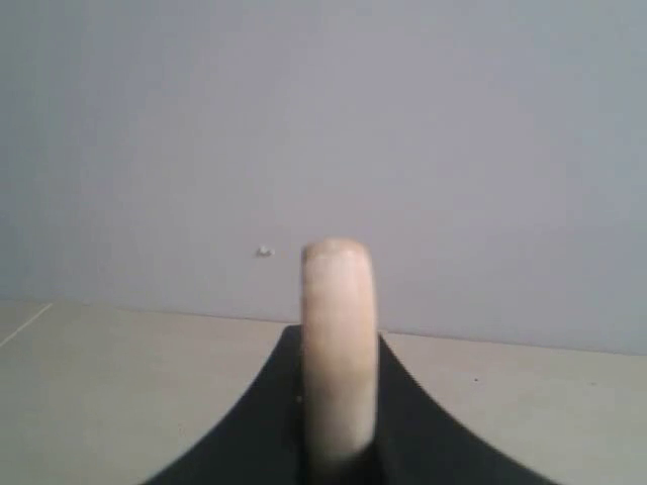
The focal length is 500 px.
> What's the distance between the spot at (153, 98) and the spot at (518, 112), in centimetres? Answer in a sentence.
A straight line from the spot at (153, 98) to the spot at (518, 112) would be 42 cm long.
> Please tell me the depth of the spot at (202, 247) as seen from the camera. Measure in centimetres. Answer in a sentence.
Looking through the camera, the spot at (202, 247) is about 73 cm away.
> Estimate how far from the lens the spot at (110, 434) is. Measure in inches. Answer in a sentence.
The distance from the camera to the spot at (110, 434) is 25 in.
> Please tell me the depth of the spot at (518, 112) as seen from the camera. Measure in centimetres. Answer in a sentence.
Measured from the camera, the spot at (518, 112) is 46 cm away.
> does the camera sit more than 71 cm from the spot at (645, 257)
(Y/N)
N
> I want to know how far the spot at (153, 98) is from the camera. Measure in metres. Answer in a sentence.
The range from the camera to the spot at (153, 98) is 0.62 m.
